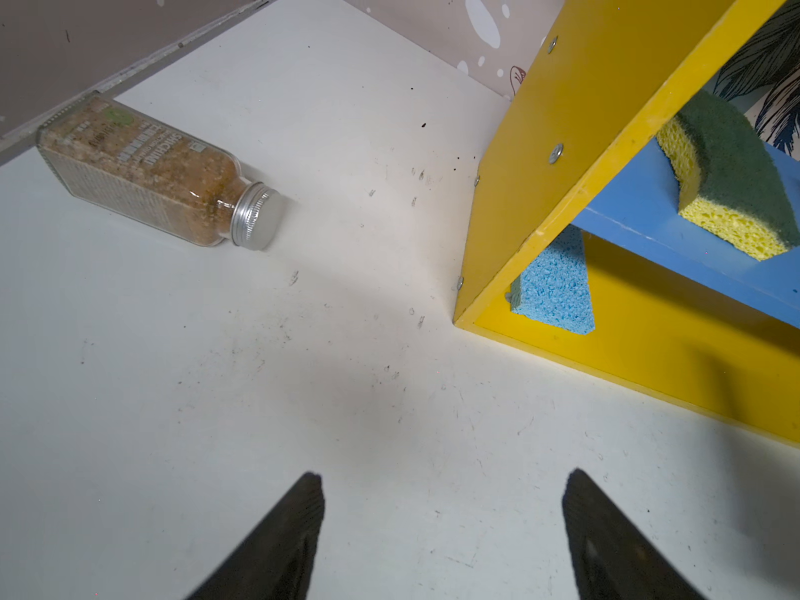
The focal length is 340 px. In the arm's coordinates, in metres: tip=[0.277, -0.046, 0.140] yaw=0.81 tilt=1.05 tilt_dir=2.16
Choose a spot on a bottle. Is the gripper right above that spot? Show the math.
Bottle: at (128, 163)
Where the gripper would land: (358, 501)
Offset right in the picture ~ -0.155 m
Offset up in the picture ~ 0.153 m
Picture right, in the arm's axes = (cos(yaw), sin(yaw)) = (cos(0.81), sin(0.81)) = (0.689, 0.724)
Picture up, in the arm's axes = (-sin(yaw), cos(yaw)) = (-0.724, 0.689)
Move = offset right * picture right + offset up * picture up = -0.155 * (0.689, 0.724) + 0.153 * (-0.724, 0.689) = (-0.218, -0.007) m
New position = tip + move = (0.277, -0.046) + (-0.218, -0.007) = (0.059, -0.053) m
Length of the move = sqrt((-0.218)**2 + (-0.007)**2) = 0.218 m
Lined up (within 0.02 m)? 0.218 >= 0.02, so no
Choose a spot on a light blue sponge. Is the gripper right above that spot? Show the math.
Light blue sponge: at (548, 290)
Where the gripper would land: (358, 501)
Offset right in the picture ~ 0.142 m
Offset up in the picture ~ 0.149 m
Picture right, in the arm's axes = (cos(yaw), sin(yaw)) = (cos(0.81), sin(0.81)) = (0.689, 0.724)
Picture up, in the arm's axes = (-sin(yaw), cos(yaw)) = (-0.724, 0.689)
Move = offset right * picture right + offset up * picture up = 0.142 * (0.689, 0.724) + 0.149 * (-0.724, 0.689) = (-0.010, 0.205) m
New position = tip + move = (0.277, -0.046) + (-0.010, 0.205) = (0.267, 0.159) m
Length of the move = sqrt((-0.010)**2 + 0.205**2) = 0.205 m
Lined up (within 0.02 m)? 0.205 >= 0.02, so no
